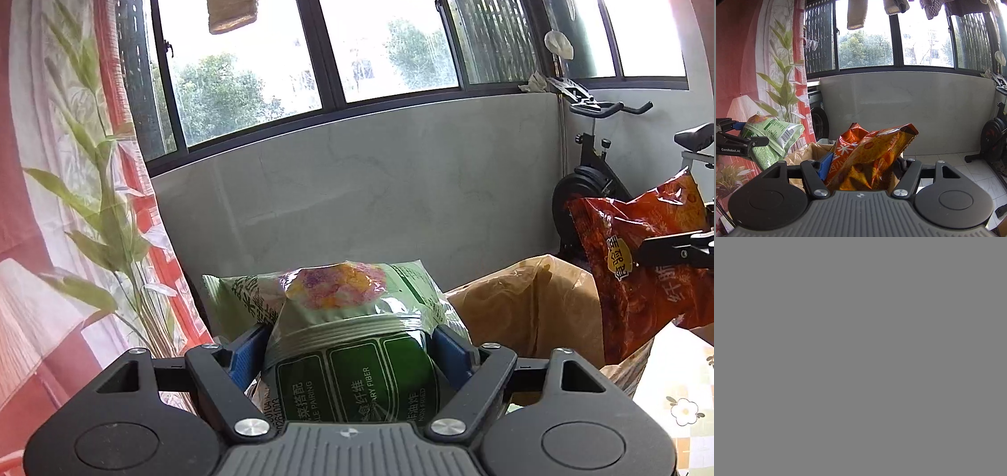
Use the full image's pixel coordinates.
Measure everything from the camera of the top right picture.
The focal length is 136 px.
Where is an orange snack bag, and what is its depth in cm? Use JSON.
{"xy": [870, 155], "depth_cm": 10.7}
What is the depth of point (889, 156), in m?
0.107
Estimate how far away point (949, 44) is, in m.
1.194
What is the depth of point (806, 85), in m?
0.844
